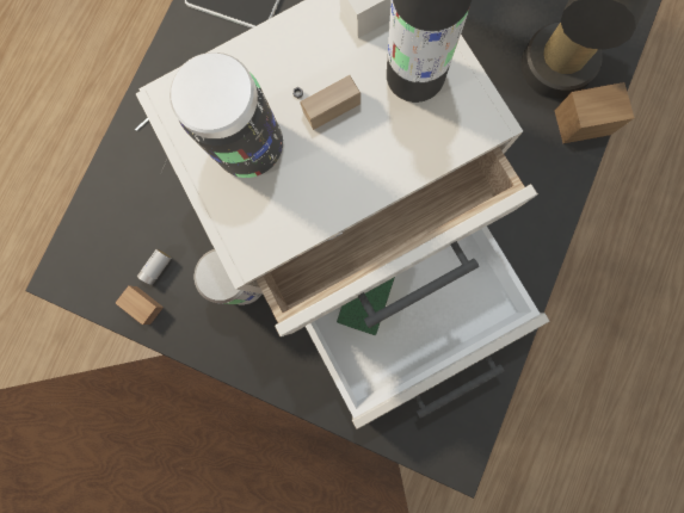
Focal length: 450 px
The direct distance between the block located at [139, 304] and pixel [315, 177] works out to 0.395m.
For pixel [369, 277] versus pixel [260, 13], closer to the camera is pixel [369, 277].
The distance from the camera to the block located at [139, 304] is 0.678m.
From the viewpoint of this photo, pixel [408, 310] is 0.666m away.
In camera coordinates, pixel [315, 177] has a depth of 0.444m.
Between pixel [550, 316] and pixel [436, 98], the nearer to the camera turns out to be pixel [436, 98].
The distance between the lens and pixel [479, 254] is 0.670m.
